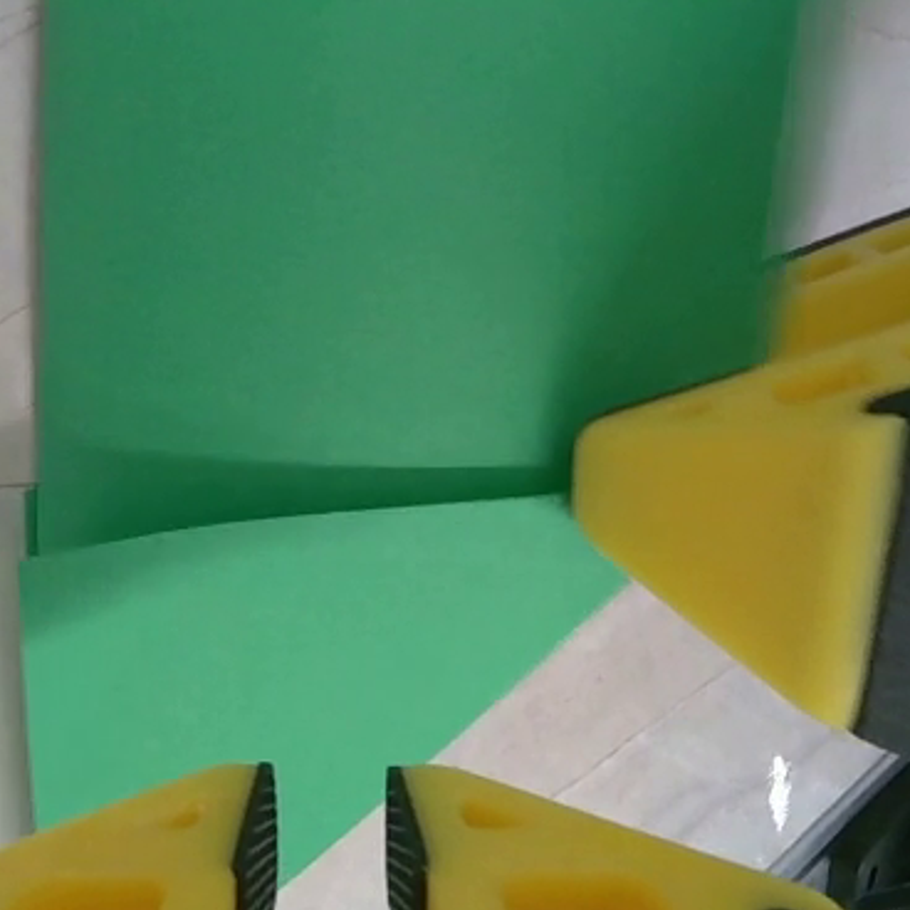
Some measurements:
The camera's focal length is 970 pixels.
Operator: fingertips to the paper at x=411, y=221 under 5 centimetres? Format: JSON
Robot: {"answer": false}
